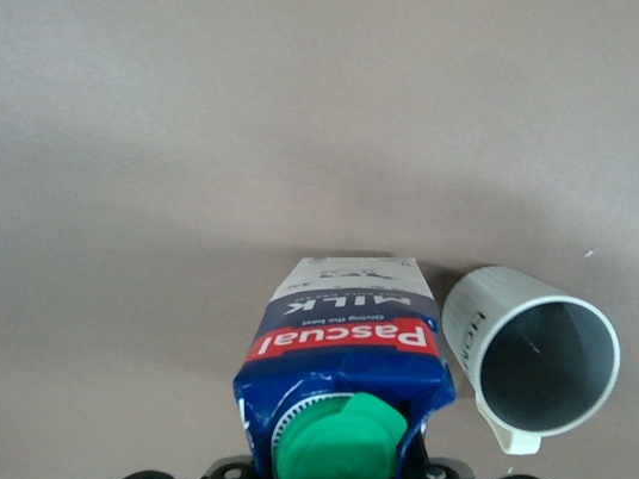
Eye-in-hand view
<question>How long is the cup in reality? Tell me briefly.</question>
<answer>About 115 millimetres.</answer>
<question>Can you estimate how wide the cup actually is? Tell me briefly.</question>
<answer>Maybe 77 millimetres.</answer>
